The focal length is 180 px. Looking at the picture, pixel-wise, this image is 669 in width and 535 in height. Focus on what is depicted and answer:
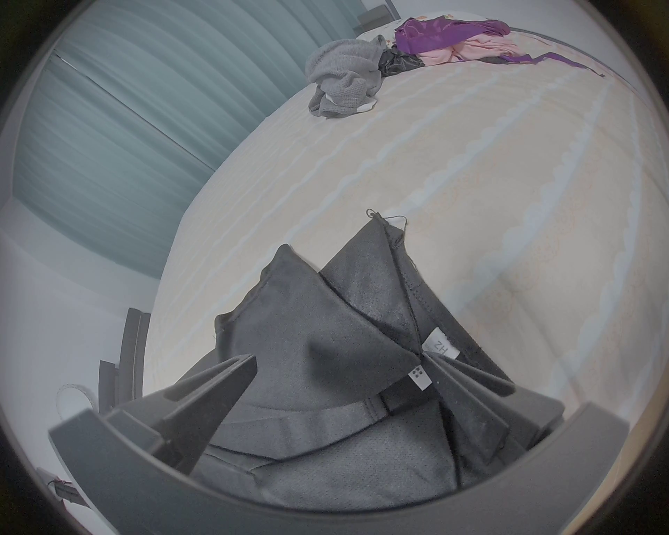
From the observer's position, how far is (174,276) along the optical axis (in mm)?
496

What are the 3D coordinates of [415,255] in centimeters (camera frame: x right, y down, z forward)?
(5.5, -0.9, 11.8)

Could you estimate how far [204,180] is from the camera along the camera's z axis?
122.0 centimetres

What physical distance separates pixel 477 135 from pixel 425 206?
0.346 ft

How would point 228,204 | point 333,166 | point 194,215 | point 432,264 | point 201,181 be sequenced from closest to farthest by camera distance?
point 432,264
point 333,166
point 228,204
point 194,215
point 201,181

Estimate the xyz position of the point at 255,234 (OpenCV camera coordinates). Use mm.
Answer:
(-114, -49, 246)

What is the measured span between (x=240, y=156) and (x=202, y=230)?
1.254 ft

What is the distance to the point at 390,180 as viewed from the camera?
0.154 m

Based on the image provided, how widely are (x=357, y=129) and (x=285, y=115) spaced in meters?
0.518

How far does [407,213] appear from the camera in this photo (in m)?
0.133

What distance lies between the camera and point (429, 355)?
81mm

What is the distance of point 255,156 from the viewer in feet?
1.517

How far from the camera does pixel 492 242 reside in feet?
0.303

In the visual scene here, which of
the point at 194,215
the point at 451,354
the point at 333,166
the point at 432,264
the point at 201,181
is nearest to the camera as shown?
the point at 451,354

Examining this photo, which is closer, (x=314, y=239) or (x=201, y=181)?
(x=314, y=239)

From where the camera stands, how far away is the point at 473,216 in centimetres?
10.4

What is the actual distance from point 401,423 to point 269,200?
0.301 meters

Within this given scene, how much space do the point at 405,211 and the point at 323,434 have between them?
6.63 inches

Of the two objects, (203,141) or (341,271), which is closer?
(341,271)

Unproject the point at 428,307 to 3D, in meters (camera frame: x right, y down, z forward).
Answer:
(0.055, 0.023, 0.098)

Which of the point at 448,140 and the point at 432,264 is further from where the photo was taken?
the point at 448,140

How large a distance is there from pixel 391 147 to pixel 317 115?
284 mm

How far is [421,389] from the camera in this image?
0.079 metres
